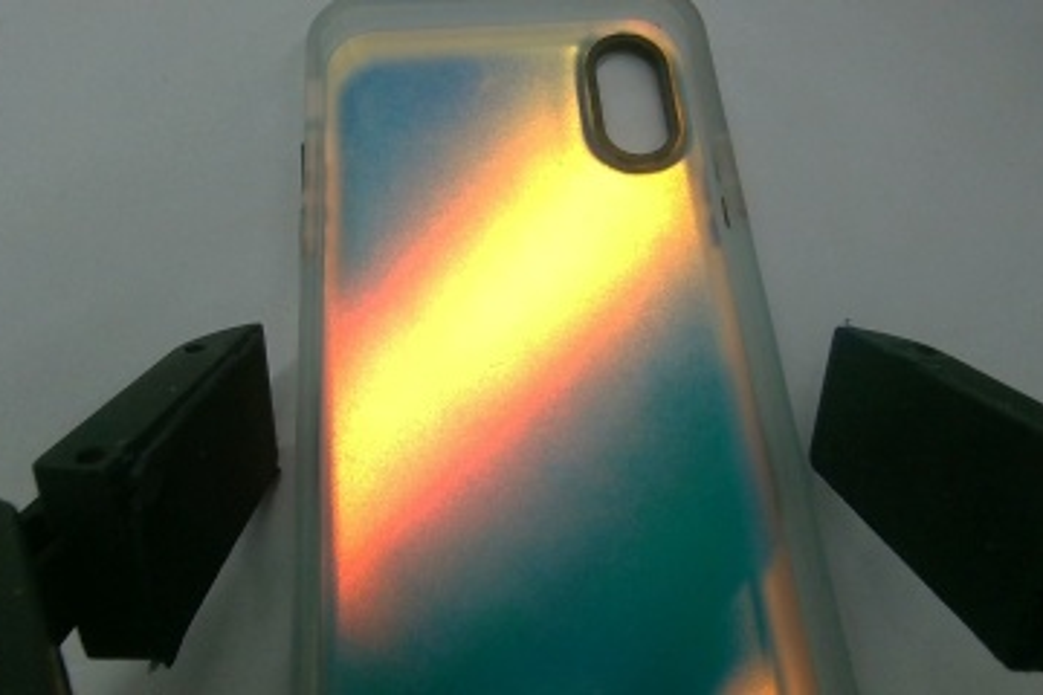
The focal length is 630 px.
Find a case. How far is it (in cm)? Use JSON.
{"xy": [531, 403], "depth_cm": 10.3}
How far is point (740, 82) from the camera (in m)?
0.126
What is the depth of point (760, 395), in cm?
10.4
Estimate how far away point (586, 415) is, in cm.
10.3
